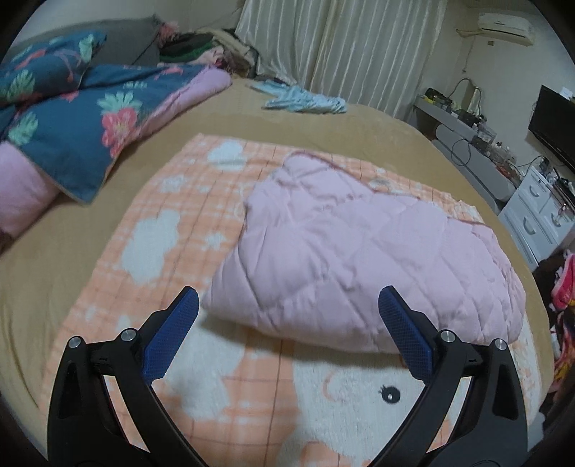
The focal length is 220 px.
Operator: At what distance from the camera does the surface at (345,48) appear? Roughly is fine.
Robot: 178 centimeters
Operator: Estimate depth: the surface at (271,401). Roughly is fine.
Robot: 18 centimeters
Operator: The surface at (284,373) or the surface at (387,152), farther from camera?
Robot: The surface at (387,152)
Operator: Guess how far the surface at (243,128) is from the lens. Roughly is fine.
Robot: 65 centimeters
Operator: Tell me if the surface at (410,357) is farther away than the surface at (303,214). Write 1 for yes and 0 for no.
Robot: 0
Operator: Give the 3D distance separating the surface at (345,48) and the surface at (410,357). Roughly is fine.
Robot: 273 centimeters
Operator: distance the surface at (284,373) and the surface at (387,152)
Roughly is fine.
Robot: 80 centimeters
